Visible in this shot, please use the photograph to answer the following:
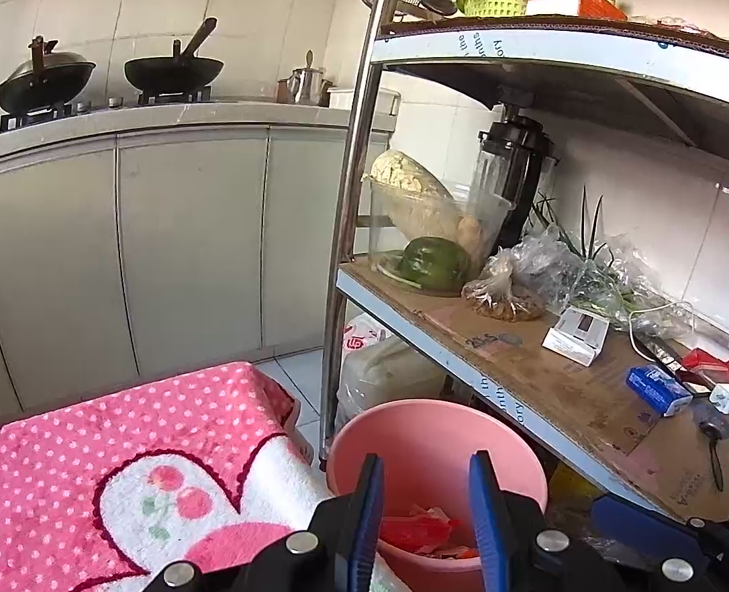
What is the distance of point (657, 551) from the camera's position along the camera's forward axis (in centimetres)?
10.8

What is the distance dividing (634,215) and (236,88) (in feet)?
4.532

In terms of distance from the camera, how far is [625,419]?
0.359m

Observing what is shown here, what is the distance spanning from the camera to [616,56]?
0.278 metres

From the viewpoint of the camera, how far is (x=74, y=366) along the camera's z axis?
0.912 metres

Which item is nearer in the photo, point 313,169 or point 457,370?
point 457,370

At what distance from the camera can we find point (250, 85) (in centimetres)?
140.1

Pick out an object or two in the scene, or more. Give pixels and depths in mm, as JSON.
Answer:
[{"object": "pink plastic bucket", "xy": [433, 436], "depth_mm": 478}, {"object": "metal shelf", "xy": [500, 362], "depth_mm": 446}, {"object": "green pepper", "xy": [433, 262], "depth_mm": 604}]

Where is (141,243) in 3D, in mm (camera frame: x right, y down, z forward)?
(-560, -147, 925)

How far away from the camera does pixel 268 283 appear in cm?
118.0

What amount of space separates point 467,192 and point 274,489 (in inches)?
22.43

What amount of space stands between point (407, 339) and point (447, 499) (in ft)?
0.762

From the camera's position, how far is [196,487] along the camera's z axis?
0.291 meters

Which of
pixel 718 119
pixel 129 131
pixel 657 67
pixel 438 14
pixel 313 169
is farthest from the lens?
pixel 313 169

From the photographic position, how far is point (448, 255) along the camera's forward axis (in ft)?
1.980

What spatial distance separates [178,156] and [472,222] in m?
0.717

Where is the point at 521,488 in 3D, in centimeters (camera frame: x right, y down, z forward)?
(16.9, 20.9, 39.1)

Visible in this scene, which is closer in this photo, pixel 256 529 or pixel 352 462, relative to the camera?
pixel 256 529
